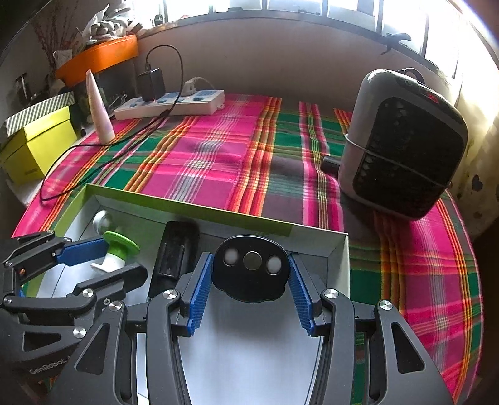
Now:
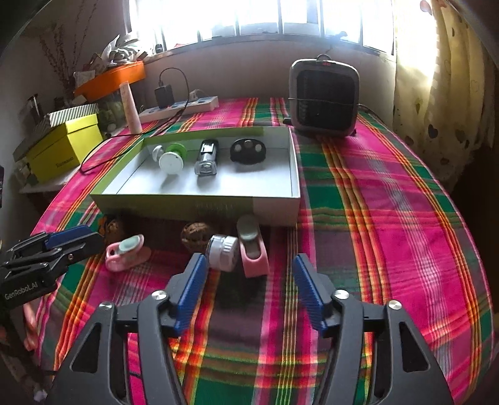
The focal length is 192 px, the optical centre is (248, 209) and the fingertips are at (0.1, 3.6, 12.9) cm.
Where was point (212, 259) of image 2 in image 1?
out of view
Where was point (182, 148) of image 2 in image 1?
[128, 243]
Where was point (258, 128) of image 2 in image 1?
[281, 217]
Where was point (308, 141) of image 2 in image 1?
[361, 233]
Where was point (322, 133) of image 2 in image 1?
[383, 213]
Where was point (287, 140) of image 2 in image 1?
[333, 249]
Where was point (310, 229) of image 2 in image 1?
out of view
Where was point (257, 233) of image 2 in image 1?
out of view
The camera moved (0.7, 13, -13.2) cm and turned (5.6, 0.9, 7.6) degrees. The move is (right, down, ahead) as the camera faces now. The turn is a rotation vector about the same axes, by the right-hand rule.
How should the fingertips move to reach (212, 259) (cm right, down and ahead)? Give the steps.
Match in image 1: out of view, so can't triangulate
Depth by eye ≈ 13.5 cm
Right of the camera ≈ -2.6 cm
Down from the camera ≈ 3.7 cm
From the fingertips = (right, down, depth) − fingertips = (-2.6, 3.7, 13.5) − (0.1, 3.6, 12.9) = (-2.7, 0.1, 0.6) cm
Between the fingers? maybe
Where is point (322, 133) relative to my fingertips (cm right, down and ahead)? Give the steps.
Match in image 1: (383, 213)
Lens distortion: too large to triangulate
Depth by eye ≈ 29.3 cm
Right of the camera ≈ 12.7 cm
Down from the camera ≈ -12.9 cm
From the fingertips = (right, down, depth) − fingertips = (12.7, -12.9, 29.3) − (0.1, 3.6, 12.9) = (12.6, -16.5, 16.4) cm
Between the fingers? no
